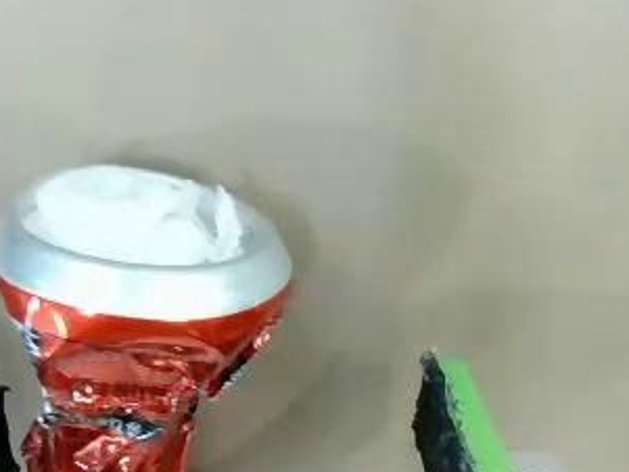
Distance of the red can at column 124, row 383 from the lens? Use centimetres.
Approx. 11.1 centimetres.
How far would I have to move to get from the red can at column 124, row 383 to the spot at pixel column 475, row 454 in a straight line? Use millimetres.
Approx. 56 millimetres.
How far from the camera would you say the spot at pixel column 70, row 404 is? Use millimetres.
Approx. 111 millimetres.
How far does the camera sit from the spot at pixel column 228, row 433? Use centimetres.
Approx. 17.8 centimetres.
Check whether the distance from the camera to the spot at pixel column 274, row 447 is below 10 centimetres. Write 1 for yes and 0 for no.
0
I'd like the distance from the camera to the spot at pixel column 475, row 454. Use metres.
Approx. 0.118 metres.
